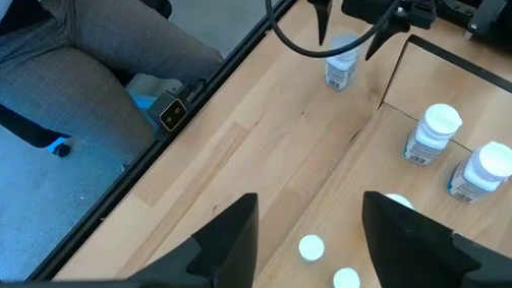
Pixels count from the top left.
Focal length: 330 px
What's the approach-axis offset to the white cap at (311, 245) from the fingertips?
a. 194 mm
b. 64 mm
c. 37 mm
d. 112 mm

a.

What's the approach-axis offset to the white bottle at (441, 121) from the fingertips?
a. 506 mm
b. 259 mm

b.

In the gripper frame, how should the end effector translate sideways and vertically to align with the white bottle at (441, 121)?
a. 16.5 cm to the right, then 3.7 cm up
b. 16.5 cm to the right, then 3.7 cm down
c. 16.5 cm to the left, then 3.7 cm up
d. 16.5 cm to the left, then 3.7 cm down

b.

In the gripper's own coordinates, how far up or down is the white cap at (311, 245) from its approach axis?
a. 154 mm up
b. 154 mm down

b.

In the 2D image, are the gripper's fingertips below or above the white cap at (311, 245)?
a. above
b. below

a.

